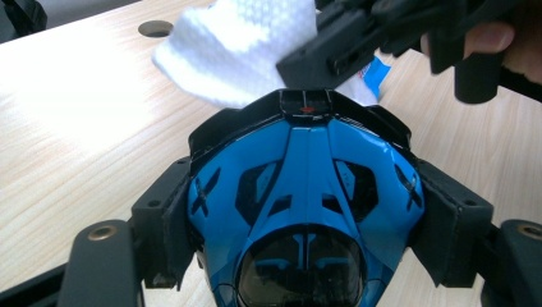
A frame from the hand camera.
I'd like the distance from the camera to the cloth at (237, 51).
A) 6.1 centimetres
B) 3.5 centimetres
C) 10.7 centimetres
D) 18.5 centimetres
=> C
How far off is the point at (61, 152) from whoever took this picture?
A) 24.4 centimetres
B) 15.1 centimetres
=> A
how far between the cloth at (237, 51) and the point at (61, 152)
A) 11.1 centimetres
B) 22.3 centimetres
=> B
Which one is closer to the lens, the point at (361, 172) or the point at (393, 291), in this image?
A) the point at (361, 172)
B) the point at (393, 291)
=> A
